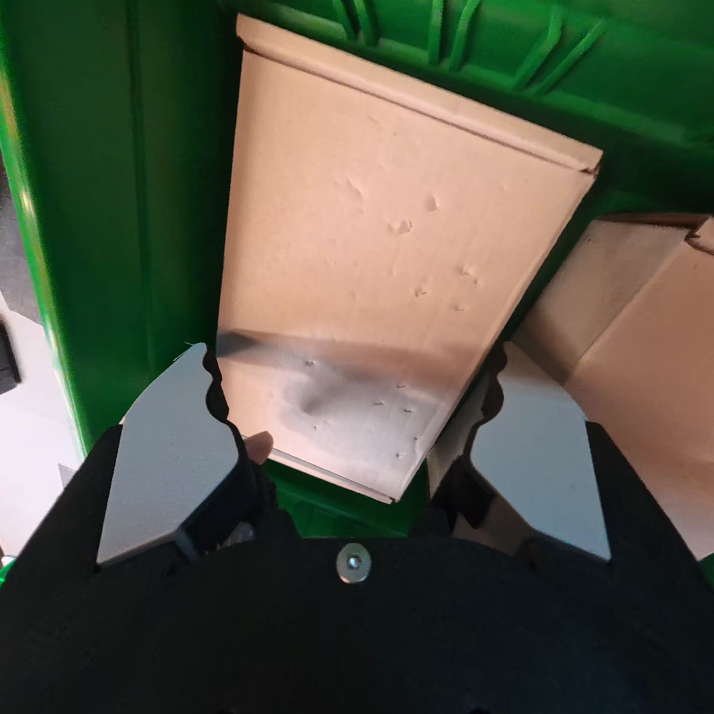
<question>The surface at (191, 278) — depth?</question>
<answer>Roughly 10.6 centimetres from the viewpoint.</answer>
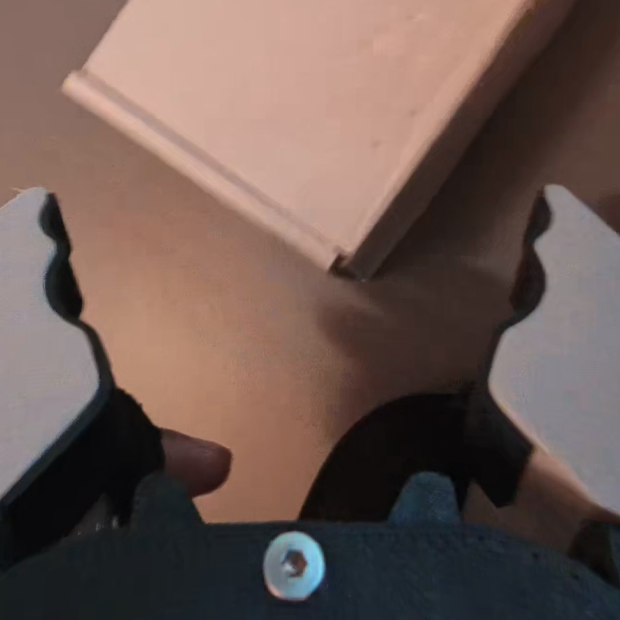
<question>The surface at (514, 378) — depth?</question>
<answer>Roughly 7.6 centimetres from the viewpoint.</answer>
